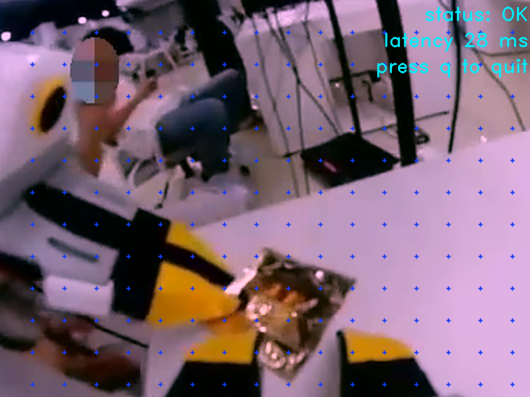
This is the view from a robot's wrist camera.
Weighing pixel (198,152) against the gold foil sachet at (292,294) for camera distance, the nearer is the gold foil sachet at (292,294).
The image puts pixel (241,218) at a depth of 22.2 centimeters.
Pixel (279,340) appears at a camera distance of 13.7 centimeters.
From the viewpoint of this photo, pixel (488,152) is 18.9 centimeters away.
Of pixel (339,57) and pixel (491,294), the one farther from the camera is pixel (339,57).
